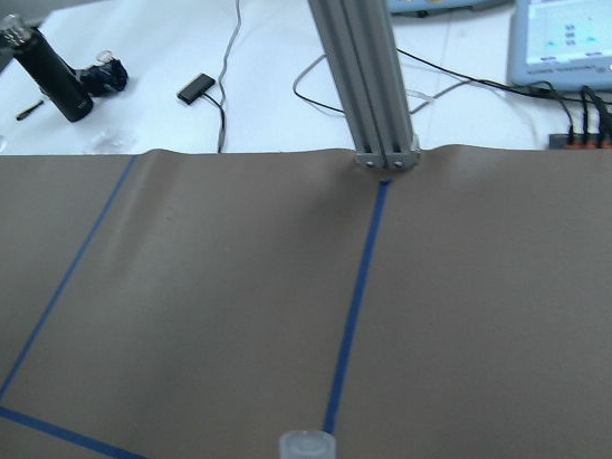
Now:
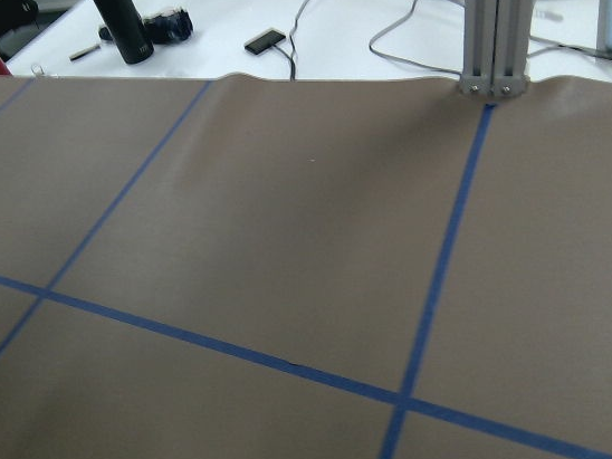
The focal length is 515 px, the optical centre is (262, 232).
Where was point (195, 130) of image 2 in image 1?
[122, 215]
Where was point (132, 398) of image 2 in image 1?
out of view
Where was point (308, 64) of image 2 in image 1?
[238, 112]
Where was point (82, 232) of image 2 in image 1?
[22, 338]
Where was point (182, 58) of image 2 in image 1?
[120, 111]
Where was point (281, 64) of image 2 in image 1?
[212, 114]
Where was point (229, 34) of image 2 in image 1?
[163, 79]
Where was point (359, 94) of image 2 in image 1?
[270, 168]
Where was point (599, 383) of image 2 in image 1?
out of view
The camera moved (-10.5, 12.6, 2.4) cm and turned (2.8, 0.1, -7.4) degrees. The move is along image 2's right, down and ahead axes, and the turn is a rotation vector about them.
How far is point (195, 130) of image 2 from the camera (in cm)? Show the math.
In image 1: (122, 215)
Lens distortion: small
With the camera's turn undone = (122, 215) rotated by (-2.8, -0.1, 7.4) degrees = (123, 222)
Parallax in y = 222 - 130 = 92 px
Pixels from centre = 222 - 232 = -10 px
Depth = (focal length * move down - pixels from centre * move ahead) / parallax = (515 * 12.6 - (-10) * 2.4) / 92 = (6489 - (-24)) / 92 = 6513 / 92 = 70.8 cm
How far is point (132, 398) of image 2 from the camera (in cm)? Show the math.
In image 1: out of view, so can't triangulate
Depth by eye: about 45.6 cm
